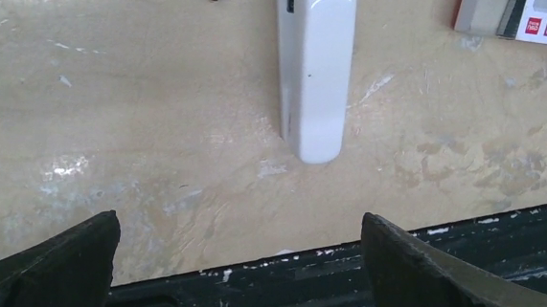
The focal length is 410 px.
Q1. tool tip to the white stapler, distance please
In inches, please. Leave out the unit.
A1. 3.9

Q2. Along the approach axis only, how far from the fingertips to the box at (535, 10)? In inches, please. Leave out the unit.
A2. 6.4

Q3. does the tool need to go right to center on the box
A3. yes

